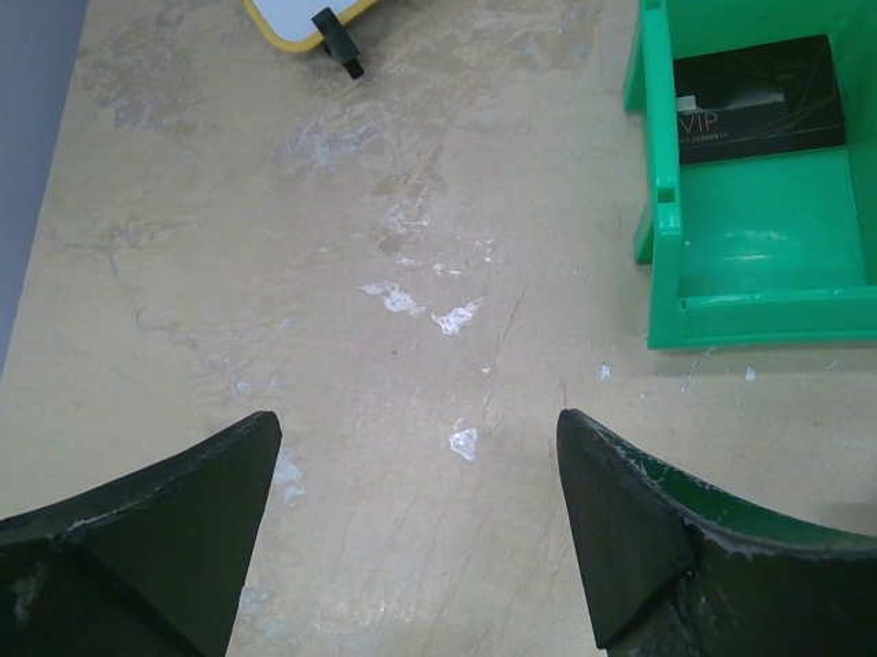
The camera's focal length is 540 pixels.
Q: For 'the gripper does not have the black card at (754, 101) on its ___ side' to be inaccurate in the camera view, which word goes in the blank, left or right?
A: right
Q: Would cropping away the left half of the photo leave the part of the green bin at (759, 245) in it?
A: yes
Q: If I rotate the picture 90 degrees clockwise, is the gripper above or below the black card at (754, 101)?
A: above
